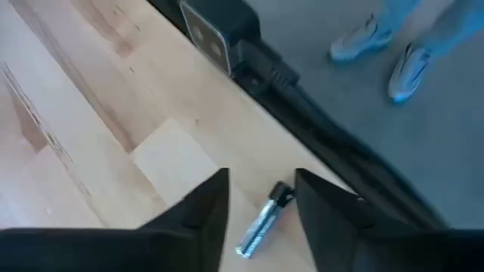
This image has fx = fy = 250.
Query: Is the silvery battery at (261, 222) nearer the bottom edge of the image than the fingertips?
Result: yes
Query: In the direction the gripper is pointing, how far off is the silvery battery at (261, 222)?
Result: approximately 1.2 in
